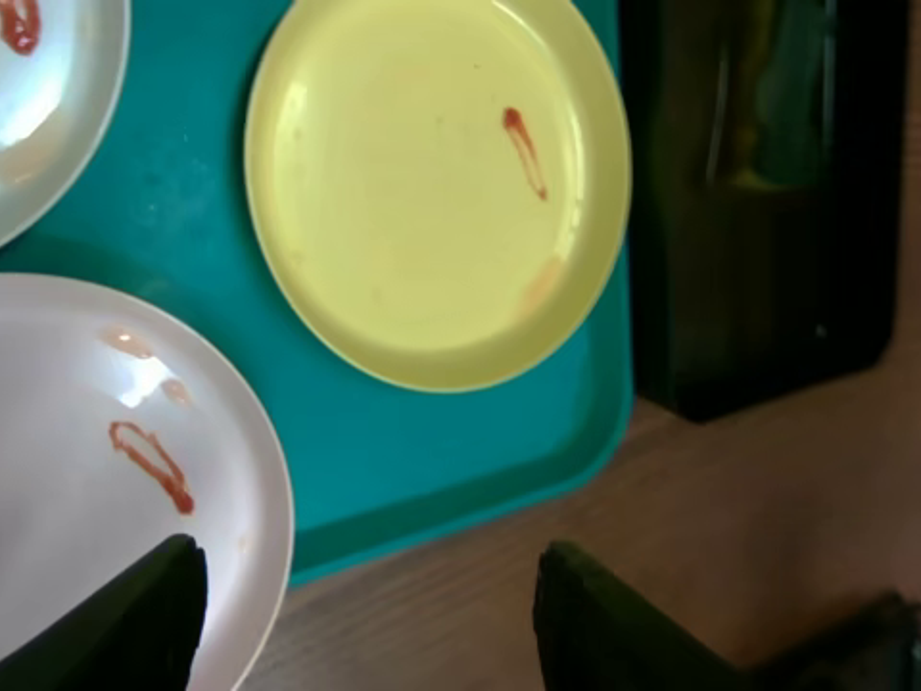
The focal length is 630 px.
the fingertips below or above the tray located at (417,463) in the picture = Below.
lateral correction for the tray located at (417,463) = Right.
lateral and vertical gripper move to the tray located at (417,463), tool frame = 2.2 cm to the right and 10.7 cm down.
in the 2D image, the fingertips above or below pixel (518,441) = Below.
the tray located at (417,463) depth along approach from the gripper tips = 17.0 cm.
